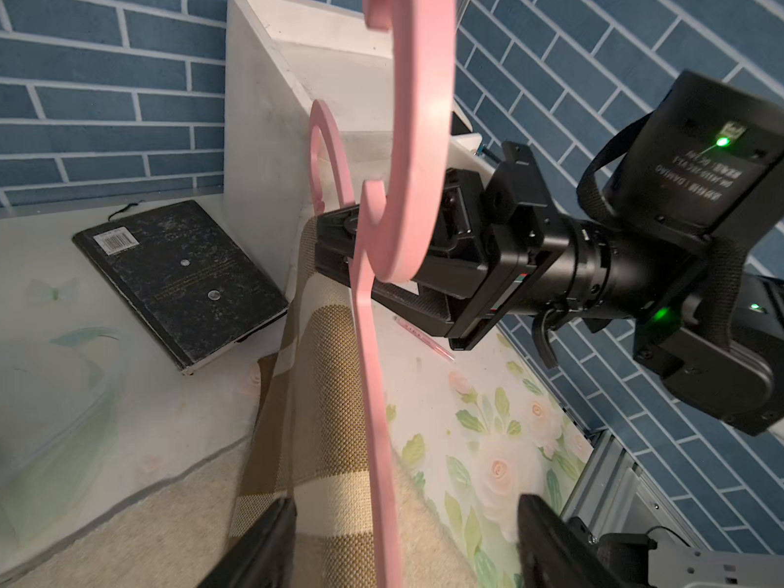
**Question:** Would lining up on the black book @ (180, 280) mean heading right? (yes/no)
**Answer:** No

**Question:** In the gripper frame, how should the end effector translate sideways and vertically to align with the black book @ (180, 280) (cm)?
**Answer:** Left 28.7 cm, down 6.5 cm

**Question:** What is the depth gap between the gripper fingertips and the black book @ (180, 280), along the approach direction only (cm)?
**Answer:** 33.1 cm

